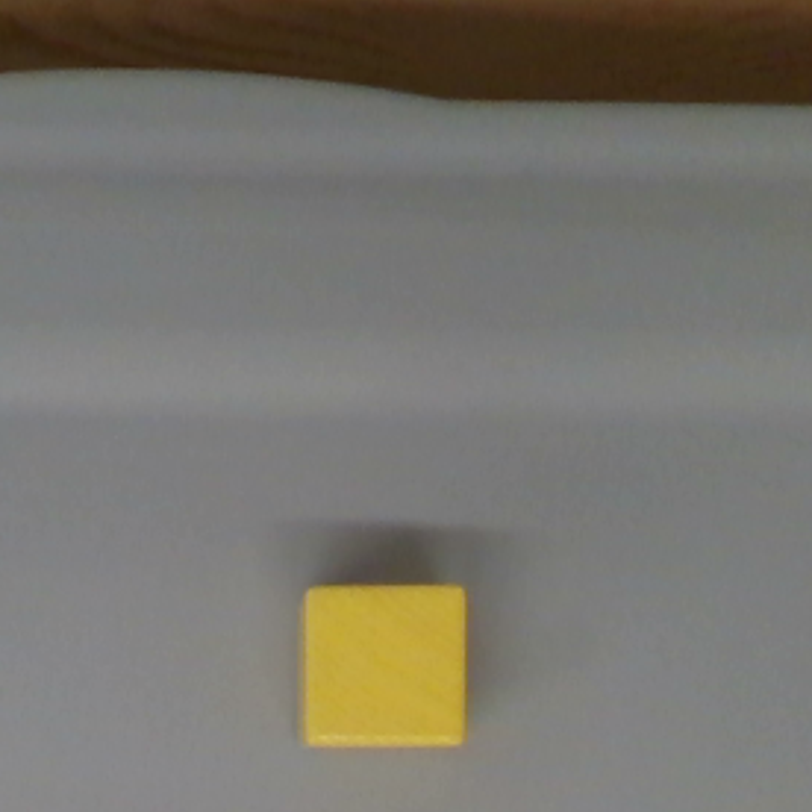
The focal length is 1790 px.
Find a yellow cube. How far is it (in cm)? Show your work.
Location: (386, 645)
Edges: (301, 666), (463, 666)
Span in the image = 463 - 301 = 162 px
True span ≈ 4.4 cm
Depth = focal length * true span / span in the image = 1790 * 4.4 / 162 = 48.6 cm
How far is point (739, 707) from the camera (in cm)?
53.5
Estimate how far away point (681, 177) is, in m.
0.43
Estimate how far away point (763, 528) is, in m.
0.54
